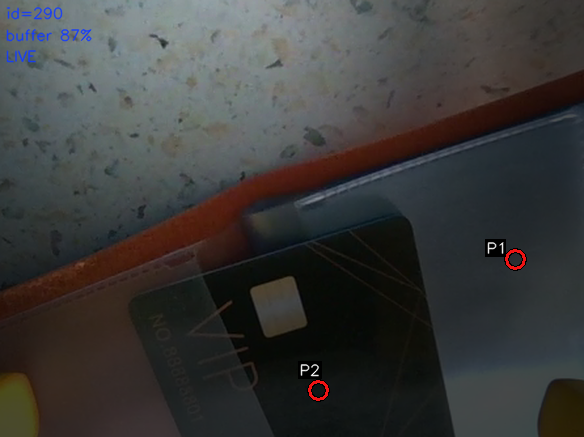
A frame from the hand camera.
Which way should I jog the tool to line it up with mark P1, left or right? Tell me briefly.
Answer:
Easy: right.
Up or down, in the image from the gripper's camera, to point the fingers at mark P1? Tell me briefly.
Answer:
Up, in its own frame.
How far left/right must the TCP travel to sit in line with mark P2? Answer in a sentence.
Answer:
It's 0.7cm right.
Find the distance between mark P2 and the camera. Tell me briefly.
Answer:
Approximately 10.2cm.
